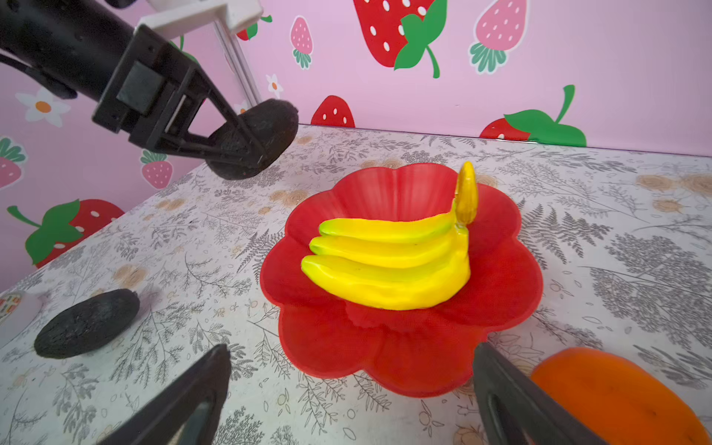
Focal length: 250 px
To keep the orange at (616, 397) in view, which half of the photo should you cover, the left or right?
left
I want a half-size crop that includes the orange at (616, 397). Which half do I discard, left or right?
left
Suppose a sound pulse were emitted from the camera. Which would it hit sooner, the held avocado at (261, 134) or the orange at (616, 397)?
the orange
